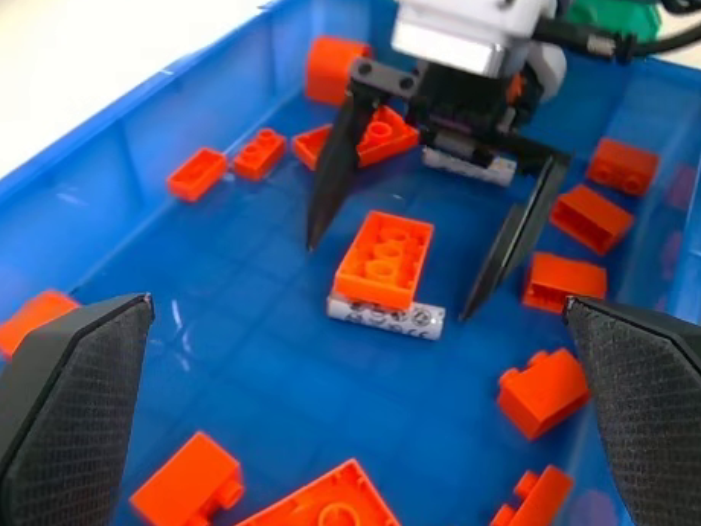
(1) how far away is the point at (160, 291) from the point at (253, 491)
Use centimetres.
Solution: 9.7 centimetres.
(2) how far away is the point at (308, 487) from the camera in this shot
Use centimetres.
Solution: 18.3 centimetres.
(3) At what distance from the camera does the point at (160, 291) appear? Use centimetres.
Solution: 24.9 centimetres.
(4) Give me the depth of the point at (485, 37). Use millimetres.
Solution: 204 millimetres.
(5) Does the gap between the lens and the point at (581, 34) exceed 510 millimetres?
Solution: No.
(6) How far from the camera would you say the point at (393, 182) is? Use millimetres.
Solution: 306 millimetres.
